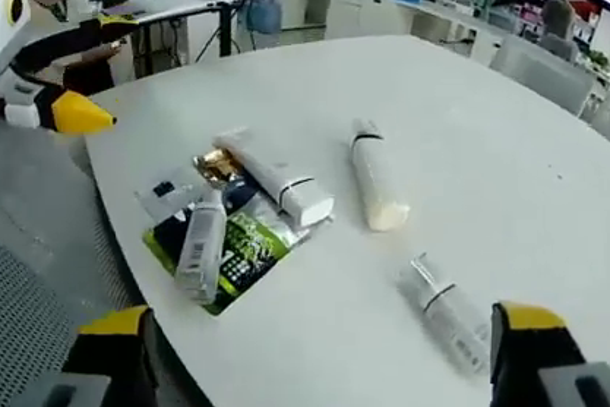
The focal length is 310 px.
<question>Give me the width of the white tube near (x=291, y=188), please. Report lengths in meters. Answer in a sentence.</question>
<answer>The white tube near (x=291, y=188) is approximately 0.037 metres in width.</answer>
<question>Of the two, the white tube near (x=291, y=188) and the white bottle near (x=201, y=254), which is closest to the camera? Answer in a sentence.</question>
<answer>Weighing the white tube near (x=291, y=188) against the white bottle near (x=201, y=254) for camera distance, the nearer is the white bottle.</answer>
